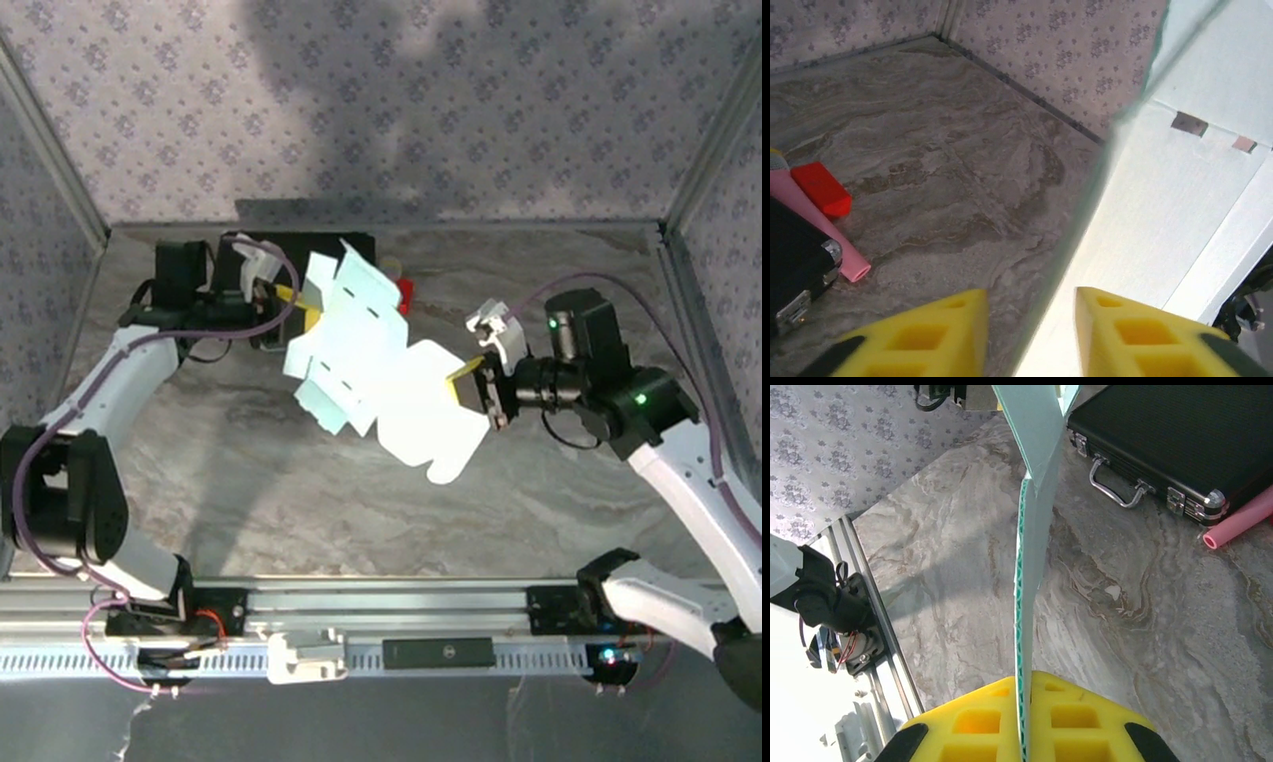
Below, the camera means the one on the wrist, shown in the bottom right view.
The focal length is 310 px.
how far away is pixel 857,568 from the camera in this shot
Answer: The camera is 60.1 centimeters from pixel 857,568.
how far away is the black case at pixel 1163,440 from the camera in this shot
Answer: The camera is 41.3 centimeters from the black case at pixel 1163,440.
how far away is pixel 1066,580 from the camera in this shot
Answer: The camera is 43.0 centimeters from pixel 1066,580.
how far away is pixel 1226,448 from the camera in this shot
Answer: The camera is 37.0 centimeters from pixel 1226,448.
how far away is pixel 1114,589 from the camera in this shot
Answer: The camera is 39.9 centimeters from pixel 1114,589.
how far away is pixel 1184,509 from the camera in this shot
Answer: The camera is 39.2 centimeters from pixel 1184,509.
